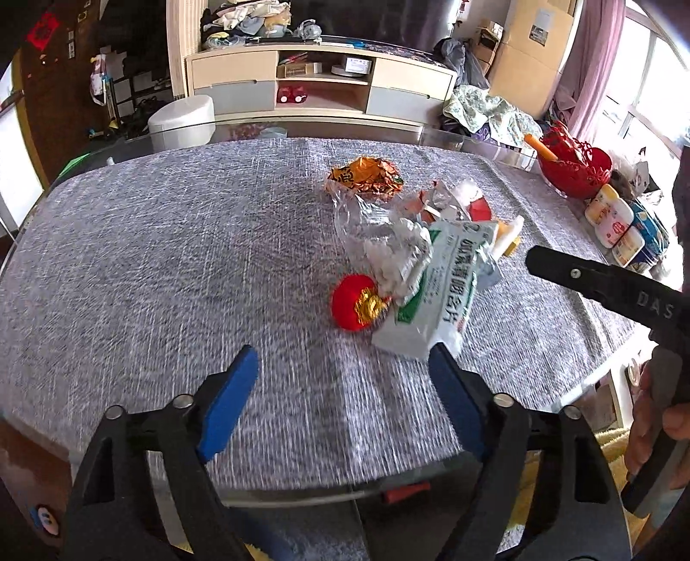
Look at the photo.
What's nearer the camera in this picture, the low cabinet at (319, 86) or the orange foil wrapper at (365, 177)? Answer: the orange foil wrapper
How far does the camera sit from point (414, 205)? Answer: 27.3 cm
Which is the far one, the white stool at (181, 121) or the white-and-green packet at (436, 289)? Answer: the white stool
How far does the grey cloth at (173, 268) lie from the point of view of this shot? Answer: 19.3 cm
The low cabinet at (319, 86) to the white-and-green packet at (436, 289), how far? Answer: 164.5 cm
